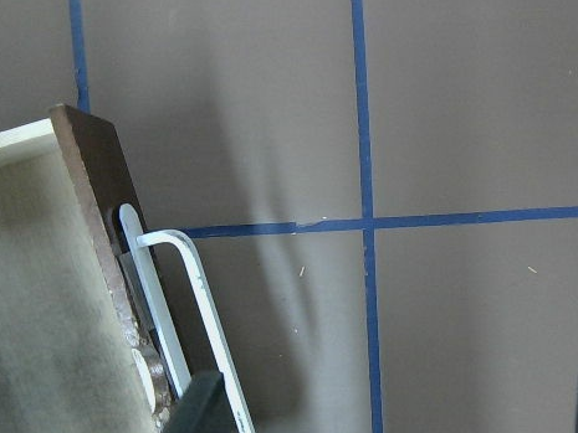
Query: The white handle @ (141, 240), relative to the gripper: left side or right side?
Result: Left, judging by the image.
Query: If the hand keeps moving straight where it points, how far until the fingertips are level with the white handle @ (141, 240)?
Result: The white handle @ (141, 240): 18.8 cm.
